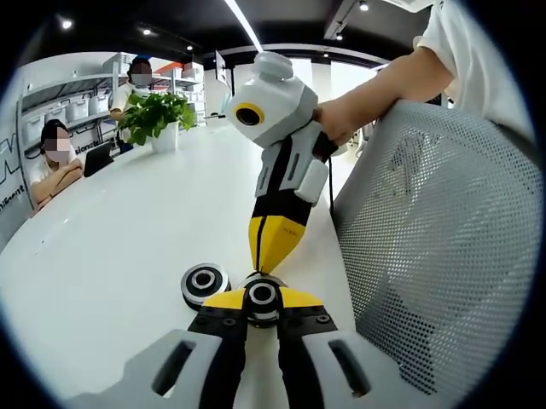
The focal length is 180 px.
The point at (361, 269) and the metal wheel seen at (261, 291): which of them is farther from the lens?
the point at (361, 269)

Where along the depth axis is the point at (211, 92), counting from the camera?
about 456.4 cm

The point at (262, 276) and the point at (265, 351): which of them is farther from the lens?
the point at (262, 276)

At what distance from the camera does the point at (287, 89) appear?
about 13.2 cm

